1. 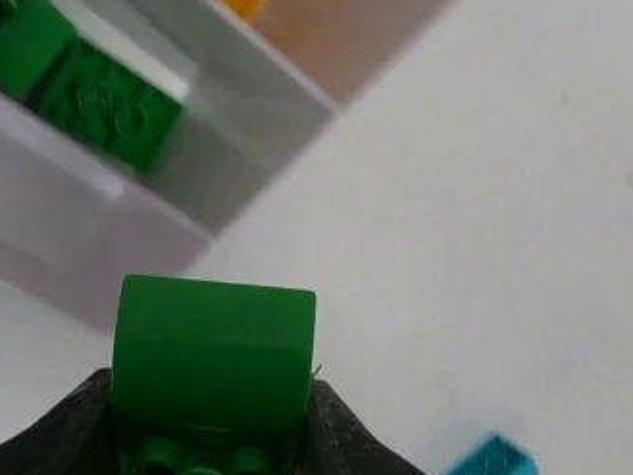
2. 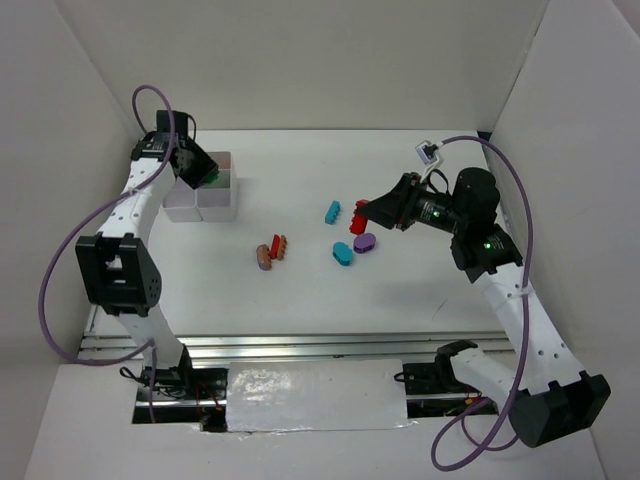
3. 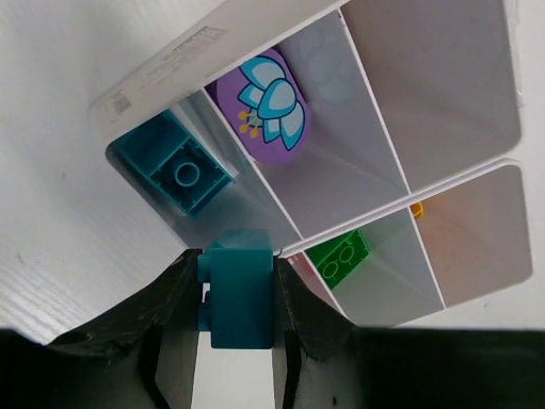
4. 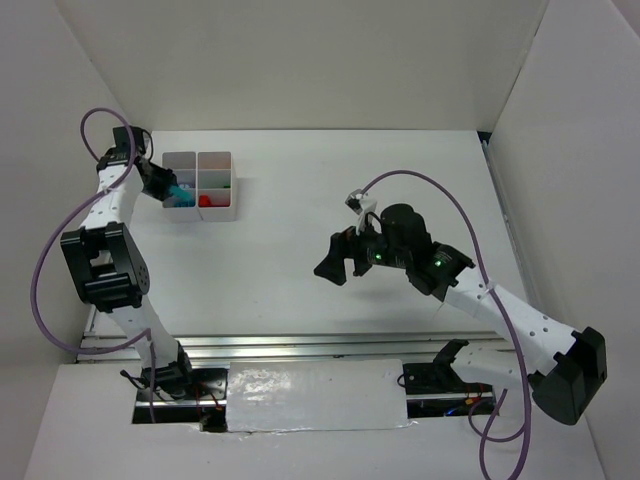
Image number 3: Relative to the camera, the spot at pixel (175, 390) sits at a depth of 9.2 centimetres.
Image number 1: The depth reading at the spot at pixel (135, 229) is 31.4 centimetres.
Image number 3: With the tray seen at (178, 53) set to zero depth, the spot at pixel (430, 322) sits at 26.8 centimetres.
